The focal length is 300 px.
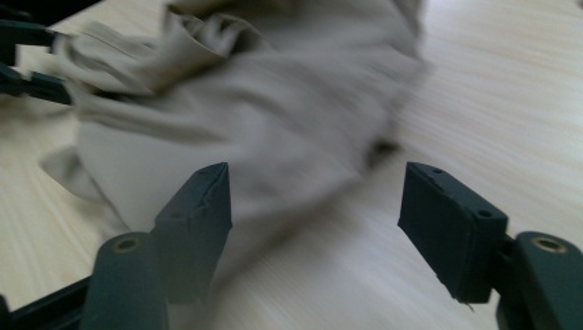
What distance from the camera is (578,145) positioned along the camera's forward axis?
18.3 centimetres

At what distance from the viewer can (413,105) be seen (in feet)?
0.736

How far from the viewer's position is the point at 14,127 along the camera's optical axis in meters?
0.284

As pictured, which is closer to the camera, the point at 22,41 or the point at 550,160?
the point at 550,160

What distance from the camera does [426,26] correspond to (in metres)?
0.279

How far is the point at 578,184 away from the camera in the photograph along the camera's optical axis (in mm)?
169

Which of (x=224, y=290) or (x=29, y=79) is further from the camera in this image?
(x=29, y=79)

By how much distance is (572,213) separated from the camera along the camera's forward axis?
16.1 centimetres

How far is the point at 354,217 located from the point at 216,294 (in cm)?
8.9

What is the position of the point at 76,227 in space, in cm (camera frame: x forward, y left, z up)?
(20.2, 14.6, -4.3)

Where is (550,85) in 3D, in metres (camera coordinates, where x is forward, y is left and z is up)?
(0.214, -0.187, 0.057)

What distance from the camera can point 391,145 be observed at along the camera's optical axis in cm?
20.4

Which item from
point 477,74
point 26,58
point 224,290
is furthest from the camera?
point 26,58

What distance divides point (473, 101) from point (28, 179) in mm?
349

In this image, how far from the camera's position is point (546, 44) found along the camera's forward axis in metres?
0.240

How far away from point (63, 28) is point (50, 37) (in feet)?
0.384

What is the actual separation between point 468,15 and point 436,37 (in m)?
0.046
